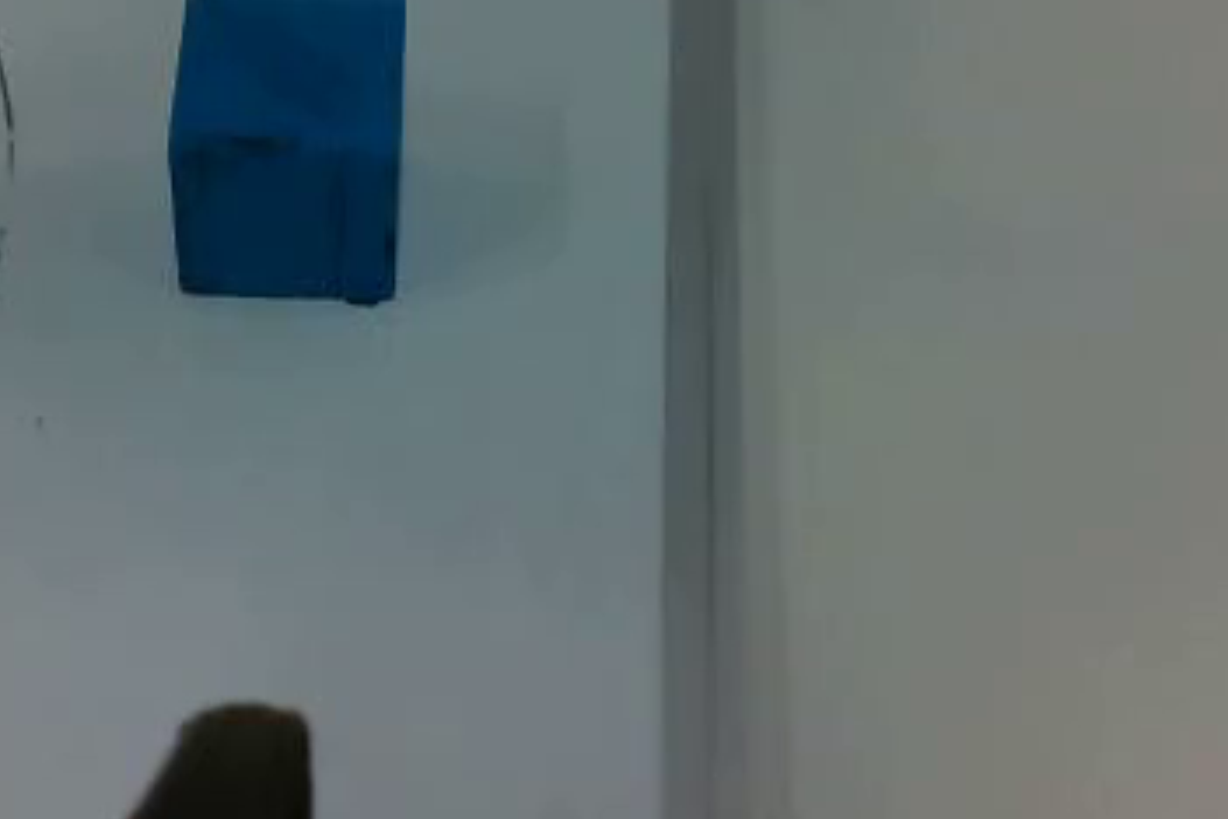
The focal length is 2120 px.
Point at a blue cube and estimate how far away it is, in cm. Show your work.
Position in the image: (292, 148)
Edges: (169, 142), (400, 147)
Size in pixels = √((400 - 169)² + (147 - 142)²) = 231 px
Actual size ≈ 4.9 cm
Depth = focal length × actual size / size in pixels = 2120 × 4.9 / 231 = 45.0 cm
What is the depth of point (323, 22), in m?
0.47
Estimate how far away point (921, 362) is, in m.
0.47
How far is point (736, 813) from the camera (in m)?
0.40
